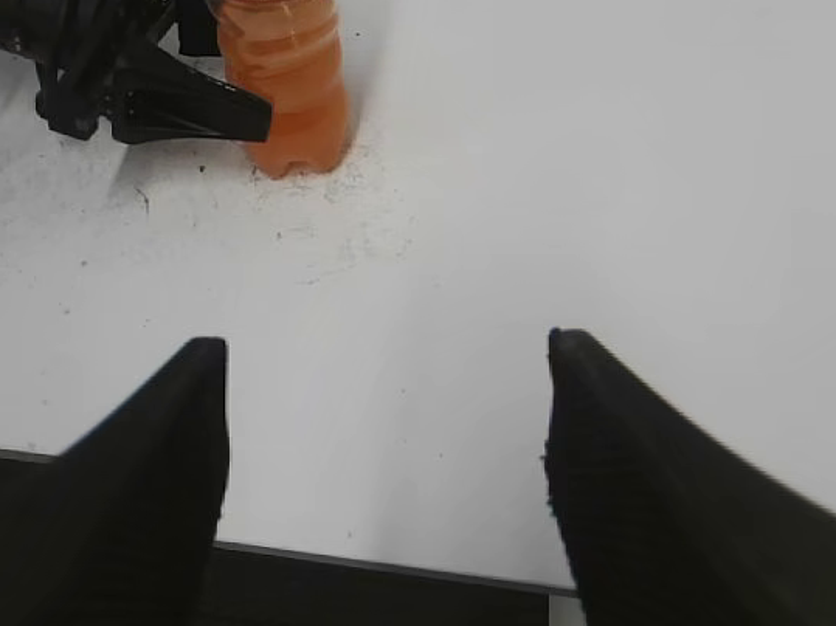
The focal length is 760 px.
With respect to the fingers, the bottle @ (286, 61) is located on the left.
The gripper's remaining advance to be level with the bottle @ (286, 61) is 22 centimetres.
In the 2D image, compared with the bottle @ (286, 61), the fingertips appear lower.
